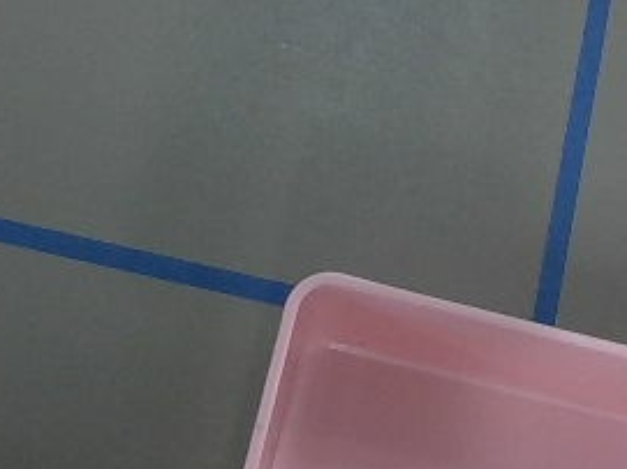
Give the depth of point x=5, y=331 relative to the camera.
Its depth is about 44.6 centimetres.
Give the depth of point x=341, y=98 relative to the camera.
Its depth is about 47.6 centimetres.
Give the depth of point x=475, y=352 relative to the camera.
Its depth is about 40.5 centimetres.
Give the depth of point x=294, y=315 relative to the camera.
Its depth is about 35.2 centimetres.
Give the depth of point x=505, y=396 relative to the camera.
Its depth is about 45.0 centimetres.
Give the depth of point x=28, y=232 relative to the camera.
Its depth is about 45.5 centimetres.
